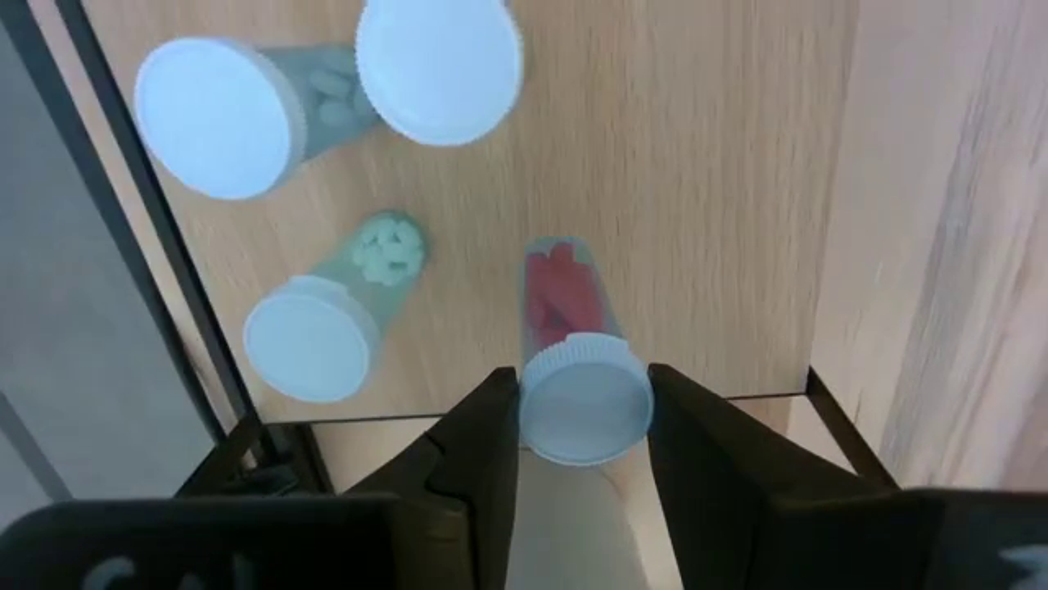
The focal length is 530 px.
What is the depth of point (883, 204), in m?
0.196
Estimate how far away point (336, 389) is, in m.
0.112
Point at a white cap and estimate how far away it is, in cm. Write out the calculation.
Position in the image: (587, 400)
Opposite edges: (586, 333), (586, 464)
Span in pixels = 464 - 333 = 131 px
Physical span ≈ 2.6 cm
Depth = focal length · physical span / span in pixels = 530 · 2.6 / 131 = 10.5 cm
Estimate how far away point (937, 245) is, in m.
0.202
